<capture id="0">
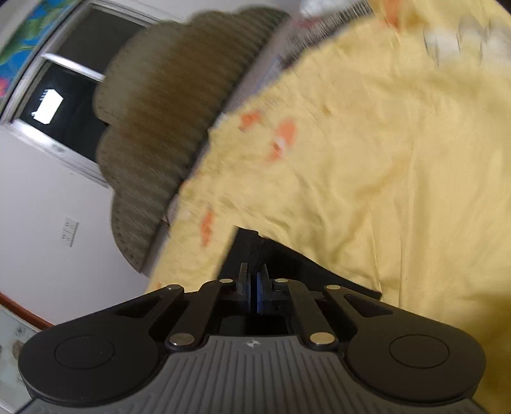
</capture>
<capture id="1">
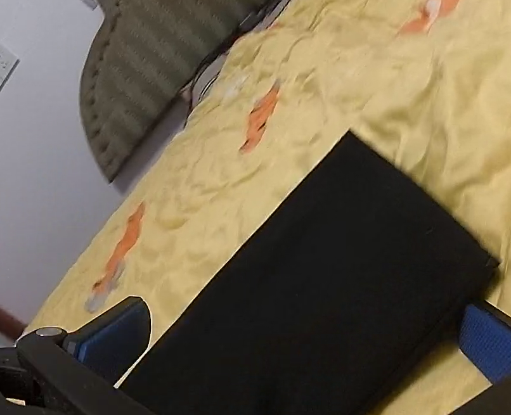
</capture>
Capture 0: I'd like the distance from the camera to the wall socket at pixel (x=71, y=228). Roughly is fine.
about 1151 millimetres
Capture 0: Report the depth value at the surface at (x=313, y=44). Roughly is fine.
about 485 millimetres
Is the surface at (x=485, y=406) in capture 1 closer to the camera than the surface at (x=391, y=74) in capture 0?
yes
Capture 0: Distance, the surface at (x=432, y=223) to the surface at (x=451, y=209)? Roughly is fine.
about 13 millimetres
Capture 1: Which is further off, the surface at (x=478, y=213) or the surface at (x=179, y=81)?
the surface at (x=179, y=81)
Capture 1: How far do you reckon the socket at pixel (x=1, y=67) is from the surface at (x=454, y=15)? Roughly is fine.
about 1491 millimetres
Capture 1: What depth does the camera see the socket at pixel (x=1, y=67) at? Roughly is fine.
about 1342 millimetres
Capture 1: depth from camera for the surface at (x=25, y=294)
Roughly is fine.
about 1623 millimetres
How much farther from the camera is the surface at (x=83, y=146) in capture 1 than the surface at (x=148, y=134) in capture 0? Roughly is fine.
234 millimetres
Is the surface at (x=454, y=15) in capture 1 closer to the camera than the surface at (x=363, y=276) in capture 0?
no
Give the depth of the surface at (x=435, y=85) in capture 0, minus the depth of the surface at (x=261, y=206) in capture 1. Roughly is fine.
-176 millimetres
